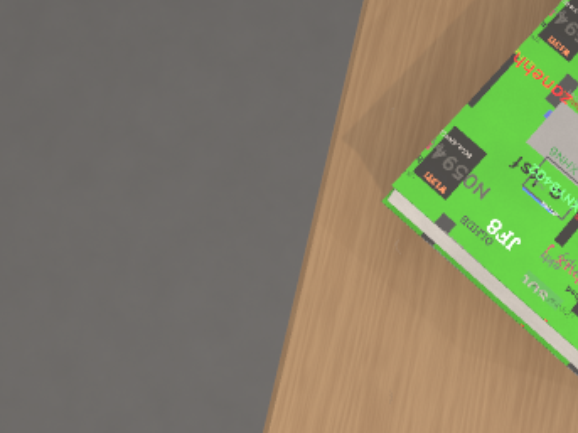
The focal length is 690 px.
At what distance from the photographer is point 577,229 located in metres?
0.257

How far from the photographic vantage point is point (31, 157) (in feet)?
3.409

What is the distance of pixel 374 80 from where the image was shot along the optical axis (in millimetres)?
296

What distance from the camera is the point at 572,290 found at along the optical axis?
0.824 ft

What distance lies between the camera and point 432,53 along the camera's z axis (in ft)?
0.982

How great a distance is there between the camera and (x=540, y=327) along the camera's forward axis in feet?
0.868

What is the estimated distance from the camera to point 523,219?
0.257 m

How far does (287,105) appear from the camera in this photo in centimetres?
107.0
